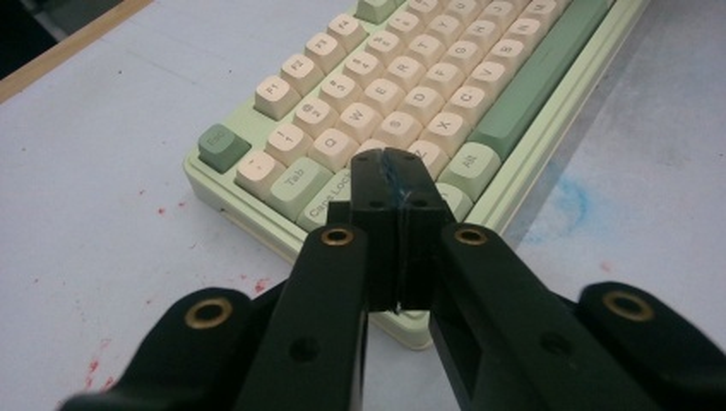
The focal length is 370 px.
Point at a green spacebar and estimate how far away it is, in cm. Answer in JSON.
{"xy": [502, 125], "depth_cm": 15.6}
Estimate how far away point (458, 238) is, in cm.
7.6
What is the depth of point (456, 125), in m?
0.158
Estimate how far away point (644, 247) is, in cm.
14.5
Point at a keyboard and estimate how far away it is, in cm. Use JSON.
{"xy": [454, 81], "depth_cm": 17.6}
